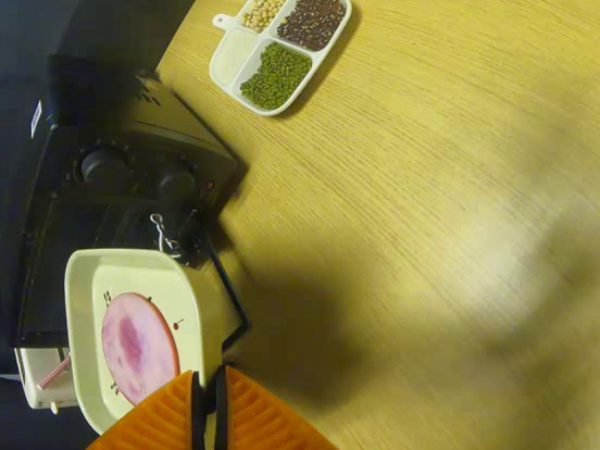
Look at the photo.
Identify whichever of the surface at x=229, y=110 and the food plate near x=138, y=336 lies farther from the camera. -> That's the surface at x=229, y=110.
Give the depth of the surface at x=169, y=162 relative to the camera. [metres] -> 0.266 m.
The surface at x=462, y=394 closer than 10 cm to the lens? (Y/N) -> N
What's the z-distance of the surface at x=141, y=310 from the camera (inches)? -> About 6.5 in.
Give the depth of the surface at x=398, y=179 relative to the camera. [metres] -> The depth is 0.241 m.
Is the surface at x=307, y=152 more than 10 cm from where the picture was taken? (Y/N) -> Y
